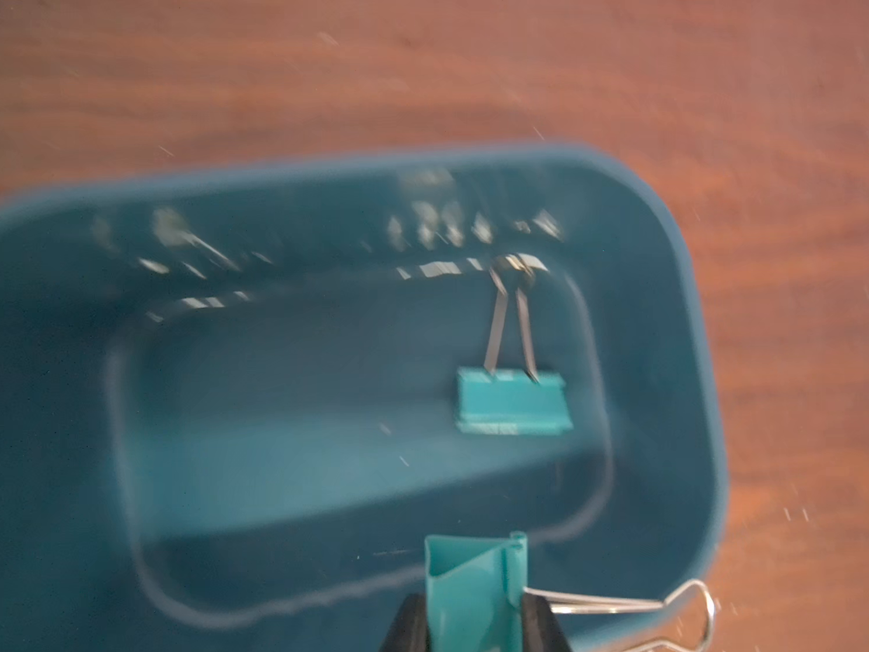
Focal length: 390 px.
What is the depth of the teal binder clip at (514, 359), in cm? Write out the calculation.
True span ≈ 8.3 cm
Opposite edges: (514, 434), (516, 256)
Apparent span = √((516 - 514)² + (434 - 256)²) = 178 px
Depth = focal length × true span / apparent span = 390 × 8.3 / 178 = 18.2 cm
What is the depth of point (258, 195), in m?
0.124
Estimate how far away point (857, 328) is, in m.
0.242
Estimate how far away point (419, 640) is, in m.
0.075
